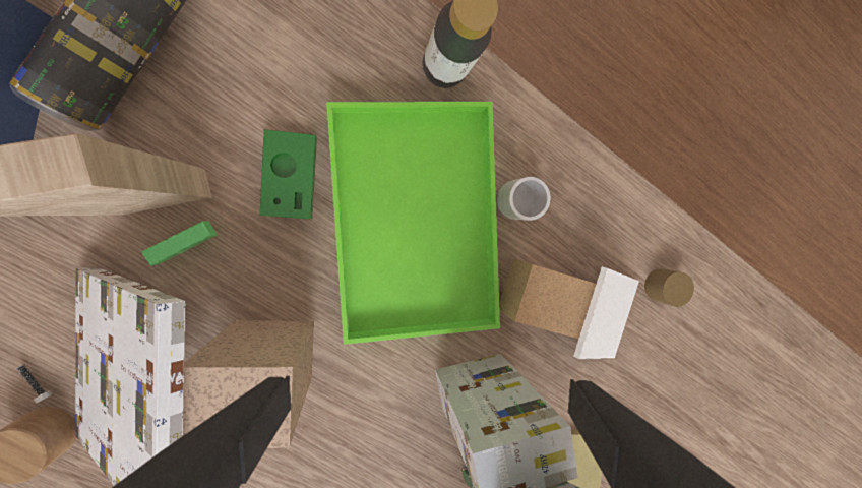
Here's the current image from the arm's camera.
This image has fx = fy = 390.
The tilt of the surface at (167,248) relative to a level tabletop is 0°.
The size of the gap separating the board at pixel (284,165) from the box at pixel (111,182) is 0.04m.
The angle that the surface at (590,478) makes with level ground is 0°.
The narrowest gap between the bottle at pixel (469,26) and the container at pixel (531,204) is 0.10m.
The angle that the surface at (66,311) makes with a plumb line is 90°.
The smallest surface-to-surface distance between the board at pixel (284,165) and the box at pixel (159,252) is 0.04m.
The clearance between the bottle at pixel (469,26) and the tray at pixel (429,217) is 0.02m.
